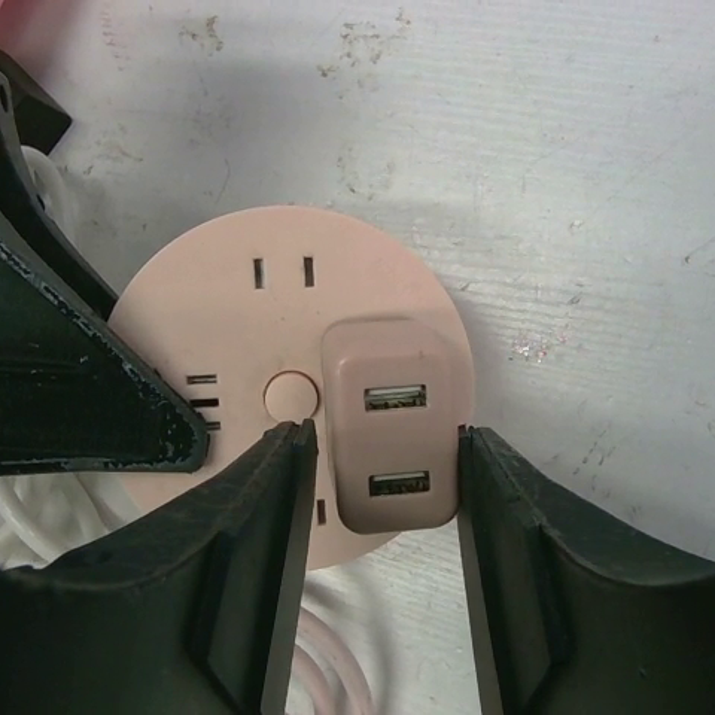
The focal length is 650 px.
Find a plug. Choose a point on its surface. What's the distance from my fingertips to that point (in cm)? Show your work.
Where the fingertips would meet: at (381, 436), depth ≈ 14.9 cm
Plug: at (388, 361), depth ≈ 13.5 cm
Ahead = object depth - fingertip depth = 13.5 - 14.9 = -1.4 cm
Right of the fingertips ≈ 0.2 cm
Down from the fingertips ≈ -1.7 cm
Straight-line distance = √(ahead² + right² + down²) = √((-1.4)² + 0.2² + (-1.7)²) = 2.2 cm
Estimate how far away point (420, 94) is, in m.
0.231
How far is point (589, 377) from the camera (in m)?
0.209
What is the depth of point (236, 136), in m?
0.251
